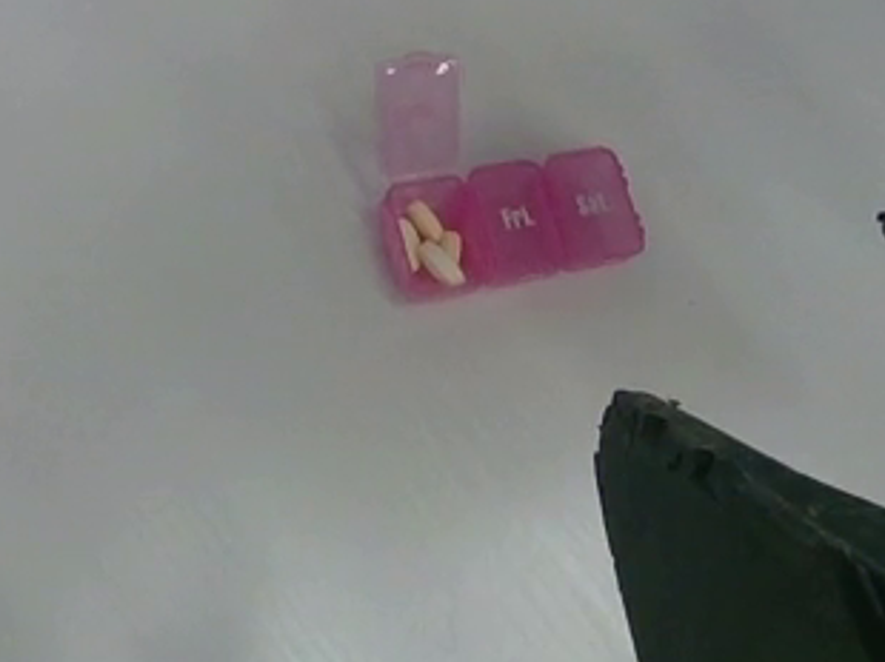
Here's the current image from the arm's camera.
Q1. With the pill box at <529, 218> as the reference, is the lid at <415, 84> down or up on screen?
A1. Up

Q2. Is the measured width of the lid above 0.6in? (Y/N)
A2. Y

